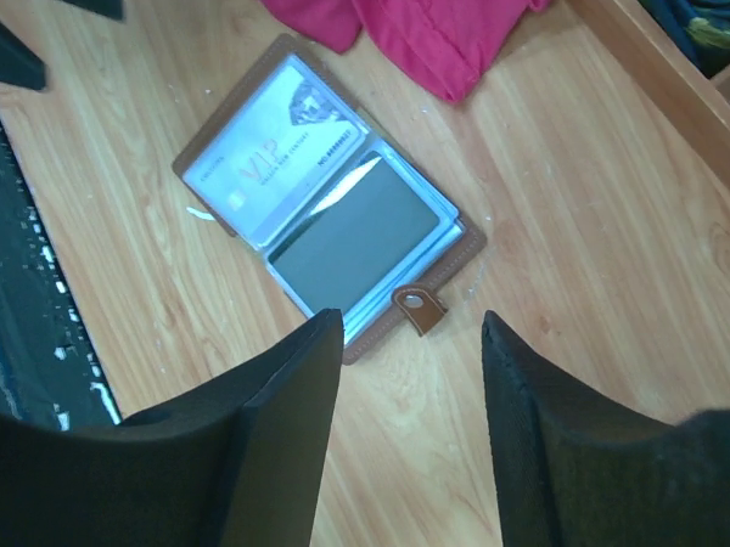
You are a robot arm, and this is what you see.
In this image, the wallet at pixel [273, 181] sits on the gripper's left.
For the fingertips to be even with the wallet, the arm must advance one hundred thirty-five millimetres.
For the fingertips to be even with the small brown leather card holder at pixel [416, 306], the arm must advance seventy-one millimetres.
